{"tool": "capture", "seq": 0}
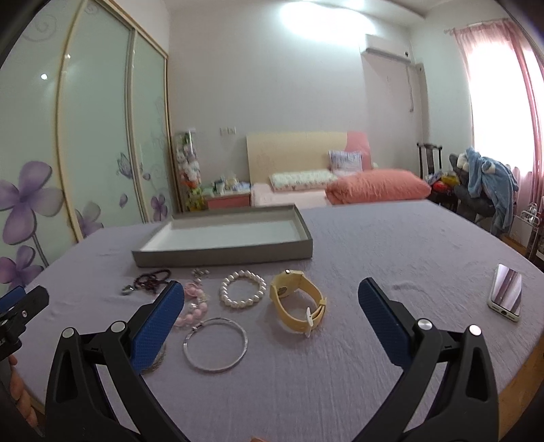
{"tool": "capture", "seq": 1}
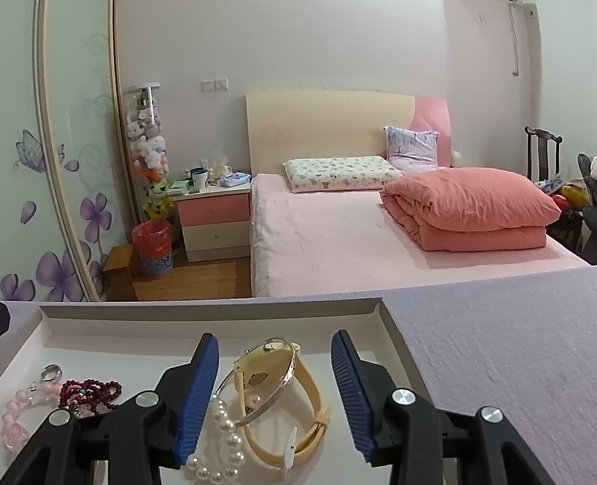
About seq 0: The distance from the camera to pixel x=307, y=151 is 7.4 feet.
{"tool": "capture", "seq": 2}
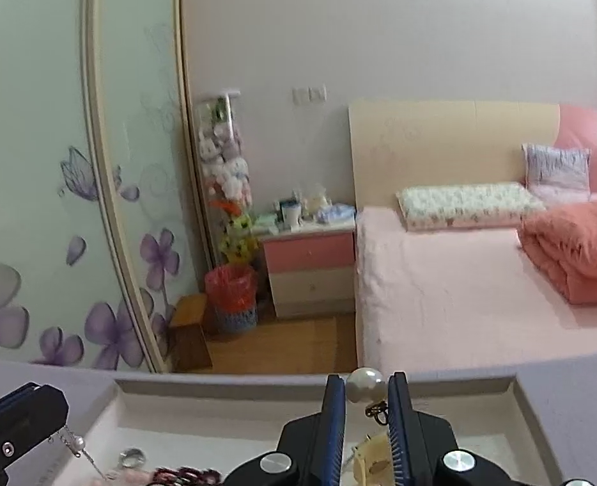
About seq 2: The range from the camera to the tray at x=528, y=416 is 0.7 feet.
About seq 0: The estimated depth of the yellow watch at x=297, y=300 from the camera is 0.8 feet.
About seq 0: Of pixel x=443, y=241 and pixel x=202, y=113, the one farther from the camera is pixel x=202, y=113.
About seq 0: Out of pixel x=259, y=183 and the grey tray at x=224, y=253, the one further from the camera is pixel x=259, y=183.
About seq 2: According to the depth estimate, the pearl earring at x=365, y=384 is 0.4 feet from the camera.
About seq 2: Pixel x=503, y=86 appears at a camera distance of 6.0 feet.
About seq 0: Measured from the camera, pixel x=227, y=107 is 6.8 feet away.
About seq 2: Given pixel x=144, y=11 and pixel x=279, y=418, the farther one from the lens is pixel x=144, y=11.
